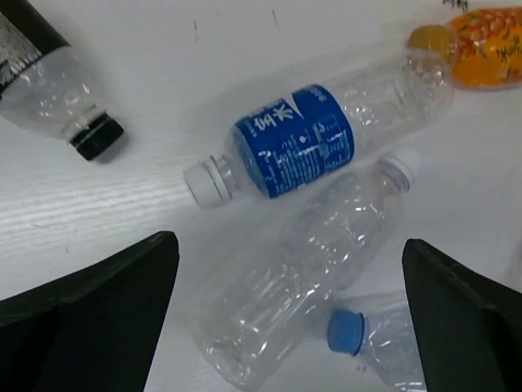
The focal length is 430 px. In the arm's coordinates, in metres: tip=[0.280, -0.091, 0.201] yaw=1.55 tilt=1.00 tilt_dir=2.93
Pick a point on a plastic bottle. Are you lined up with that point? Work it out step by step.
Plastic bottle: at (273, 299)
Where the gripper would land if it went straight down: (228, 237)
Gap right in the image ≈ 0.036 m
Gap up in the image ≈ -0.048 m
Image right, in the arm's axes = (cos(yaw), sin(yaw)) = (cos(1.55), sin(1.55)) = (0.021, 1.000)
Image up, in the arm's axes = (-sin(yaw), cos(yaw)) = (-1.000, 0.021)
Move = gap right × image right + gap up × image up = 0.036 × (0.021, 1.000) + (-0.048) × (-1.000, 0.021) = (0.049, 0.035) m
New position = tip + move = (0.280, -0.091) + (0.049, 0.035) = (0.329, -0.056) m
Distance to move = √(0.049² + 0.035²) = 0.060 m
Lined up (within 0.02 m)? 0.060 ≥ 0.02, so no
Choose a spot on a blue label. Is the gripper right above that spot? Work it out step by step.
Blue label: at (297, 140)
Where the gripper would land if it went straight down: (228, 237)
Gap right in the image ≈ 0.036 m
Gap up in the image ≈ 0.064 m
Image right, in the arm's axes = (cos(yaw), sin(yaw)) = (cos(1.55), sin(1.55)) = (0.021, 1.000)
Image up, in the arm's axes = (-sin(yaw), cos(yaw)) = (-1.000, 0.021)
Move = gap right × image right + gap up × image up = 0.036 × (0.021, 1.000) + 0.064 × (-1.000, 0.021) = (-0.063, 0.037) m
New position = tip + move = (0.280, -0.091) + (-0.063, 0.037) = (0.217, -0.054) m
Distance to move = √((-0.063)² + 0.037²) = 0.073 m
Lined up (within 0.02 m)? 0.073 ≥ 0.02, so no
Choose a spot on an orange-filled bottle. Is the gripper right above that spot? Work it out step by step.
Orange-filled bottle: at (494, 47)
Where the gripper would land if it went straight down: (228, 237)
Gap right in the image ≈ 0.197 m
Gap up in the image ≈ 0.151 m
Image right, in the arm's axes = (cos(yaw), sin(yaw)) = (cos(1.55), sin(1.55)) = (0.021, 1.000)
Image up, in the arm's axes = (-sin(yaw), cos(yaw)) = (-1.000, 0.021)
Move = gap right × image right + gap up × image up = 0.197 × (0.021, 1.000) + 0.151 × (-1.000, 0.021) = (-0.147, 0.200) m
New position = tip + move = (0.280, -0.091) + (-0.147, 0.200) = (0.133, 0.109) m
Distance to move = √((-0.147)² + 0.200²) = 0.248 m
Lined up (within 0.02 m)? 0.248 ≥ 0.02, so no
